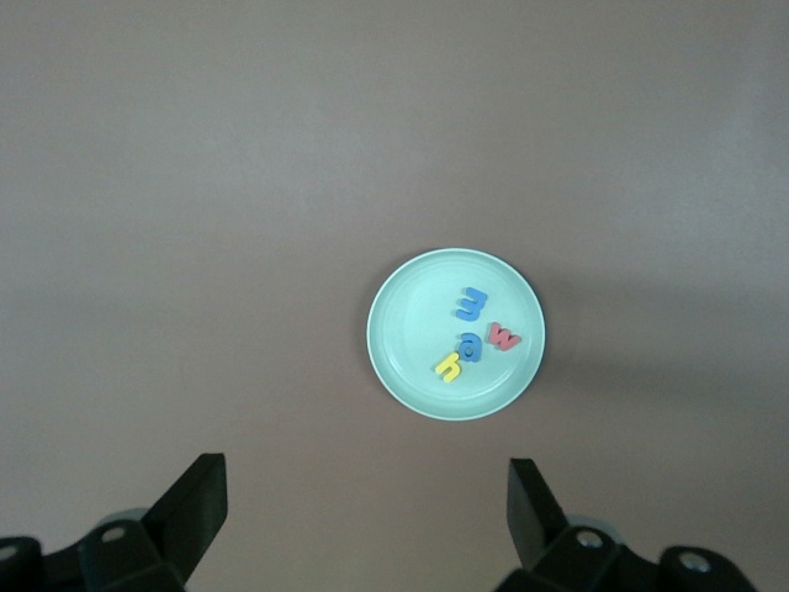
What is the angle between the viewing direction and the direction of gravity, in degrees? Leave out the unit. 10
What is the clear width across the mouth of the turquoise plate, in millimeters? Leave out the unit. 189
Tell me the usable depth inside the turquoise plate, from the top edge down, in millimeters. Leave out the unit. 22
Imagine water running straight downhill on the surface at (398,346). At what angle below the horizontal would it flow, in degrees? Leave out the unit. 14
